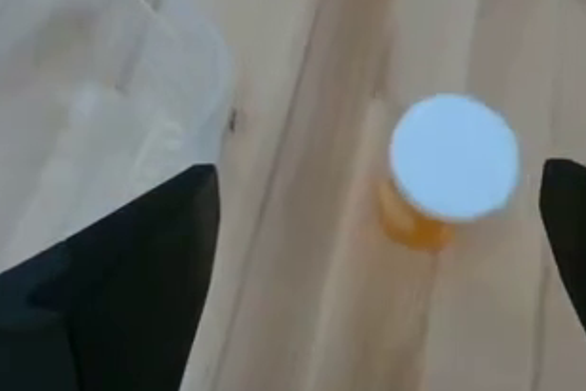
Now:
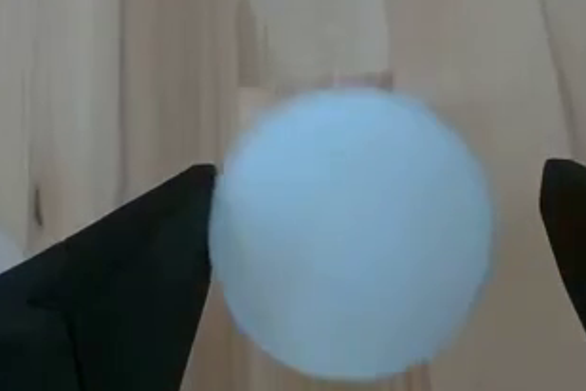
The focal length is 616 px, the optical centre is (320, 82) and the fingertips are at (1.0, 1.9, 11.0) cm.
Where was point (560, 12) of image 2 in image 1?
[560, 118]
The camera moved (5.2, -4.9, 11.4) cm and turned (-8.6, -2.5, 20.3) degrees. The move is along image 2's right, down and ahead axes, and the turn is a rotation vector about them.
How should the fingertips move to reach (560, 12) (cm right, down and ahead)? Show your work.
In image 1: (560, 118)
Lens distortion: small
Without the rotation = (560, 118) rotated by (8.6, 2.5, -20.3) degrees = (575, -66)
Shift in y = -66 - 12 = -78 px
Pixels from centre = -66 - 82 = -148 px
Depth = (focal length * move down - pixels from centre * move ahead) / shift = (616 * (-4.9) - (-148) * 11.4) / (-78) = (-3018.4 - (-1687.2)) / (-78) = -1331.2 / (-78) = 17.1 cm
Right of the camera = (x - centre x) * depth / focal length = (560 - 320) * 17.1 / 616 = 6.7 cm
Down from the camera = (y - centre y) * depth / focal length = (12 - 82) * 17.1 / 616 = -1.9 cm
Offset = (right, down, depth) - fingertips = (6.7, -1.9, 17.1) - (1.0, 1.9, 11.0) = (5.7, -3.8, 6.1) cm
Would the fingertips close on that exact spot? no
